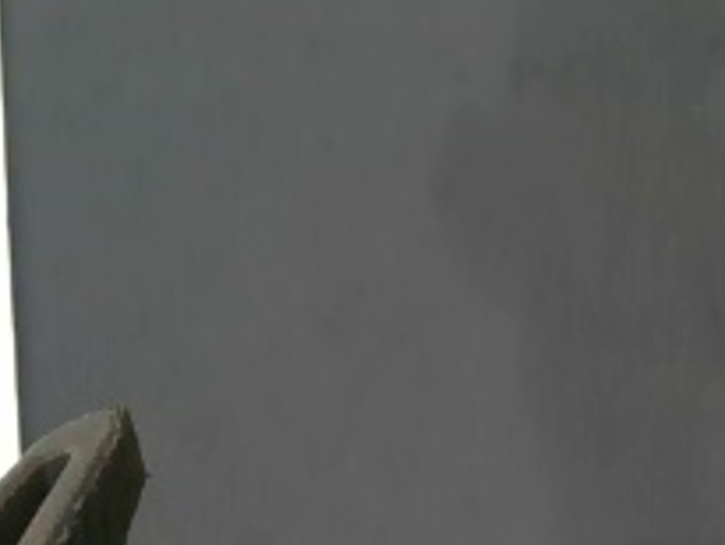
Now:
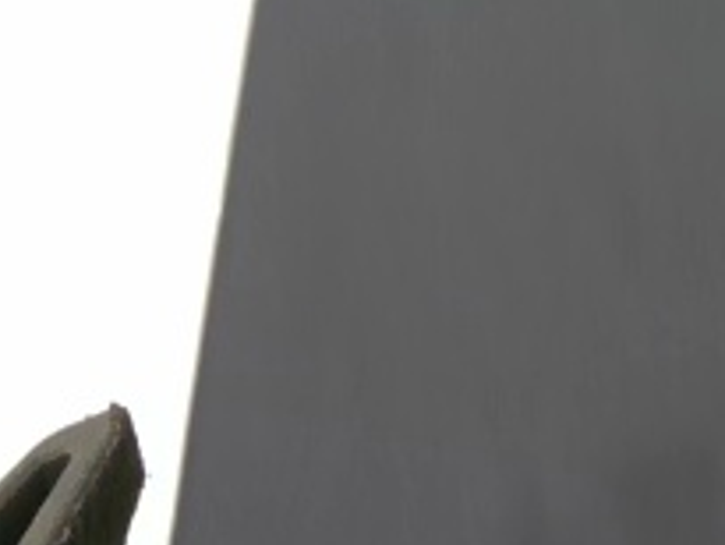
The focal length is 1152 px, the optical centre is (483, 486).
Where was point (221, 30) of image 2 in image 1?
out of view
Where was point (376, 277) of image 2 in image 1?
out of view
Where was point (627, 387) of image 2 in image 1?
out of view
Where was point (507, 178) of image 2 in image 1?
out of view
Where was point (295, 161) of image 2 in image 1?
out of view
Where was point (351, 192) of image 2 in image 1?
out of view
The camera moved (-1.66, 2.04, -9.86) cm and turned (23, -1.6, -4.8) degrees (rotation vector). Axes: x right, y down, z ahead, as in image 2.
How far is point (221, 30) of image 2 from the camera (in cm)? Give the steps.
Match in image 1: out of view, so can't triangulate
Estimated depth ~ 74.3 cm
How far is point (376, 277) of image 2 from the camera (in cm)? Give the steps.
Match in image 1: out of view, so can't triangulate
Estimated depth ~ 63.0 cm
